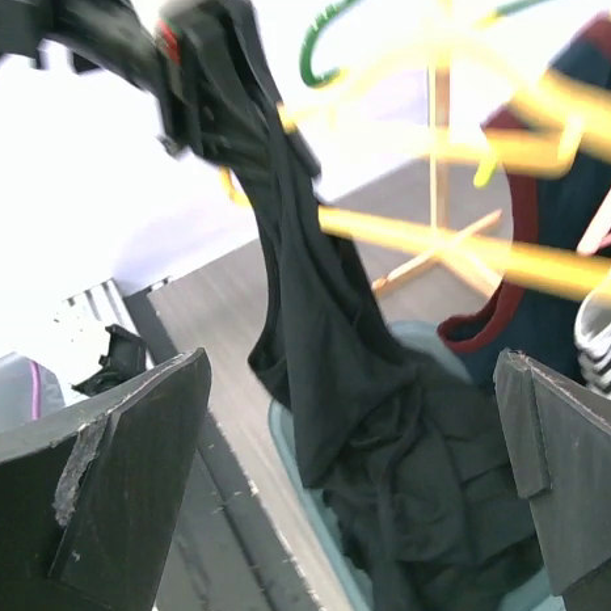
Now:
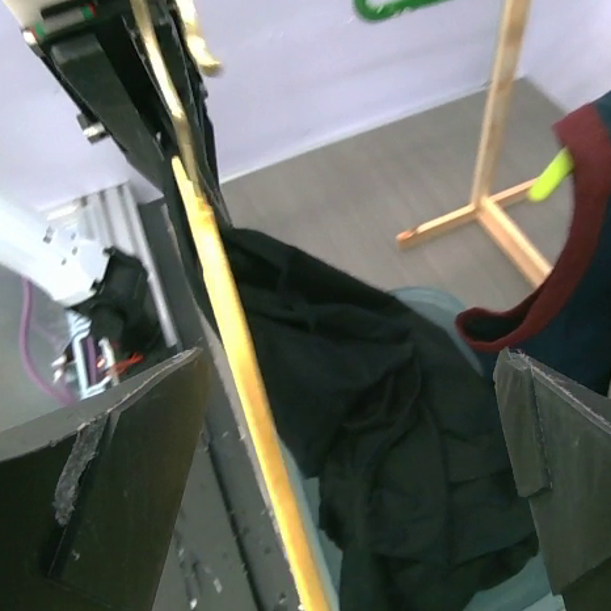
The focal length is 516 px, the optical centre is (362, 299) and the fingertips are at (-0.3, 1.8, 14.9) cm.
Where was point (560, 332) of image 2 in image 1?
[528, 320]
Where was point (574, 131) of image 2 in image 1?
[496, 126]
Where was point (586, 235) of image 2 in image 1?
[528, 222]
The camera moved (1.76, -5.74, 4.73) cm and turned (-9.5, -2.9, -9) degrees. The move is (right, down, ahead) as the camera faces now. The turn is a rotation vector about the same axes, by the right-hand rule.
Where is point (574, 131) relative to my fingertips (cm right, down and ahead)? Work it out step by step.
Match in image 1: (496, 126)
Lens distortion: small
Without the rotation = (496, 126) rotated by (9.5, 2.9, 9) degrees = (570, 49)
Parallax in y = 49 - 131 = -82 px
Pixels from centre = 49 - 299 = -250 px
Depth = (focal length * move down - pixels from centre * move ahead) / parallax = (516 * (-5.74) - (-250) * 4.73) / (-82) = (-2961.84 - (-1182.5)) / (-82) = -1779.34 / (-82) = 21.7 cm
Right of the camera ~ 9.0 cm
Down from the camera ~ -7.2 cm
From the fingertips = (right, down, depth) - fingertips = (9.0, -7.2, 21.7) - (-0.3, 1.8, 14.9) = (9.3, -9.0, 6.8) cm
Between the fingers? no
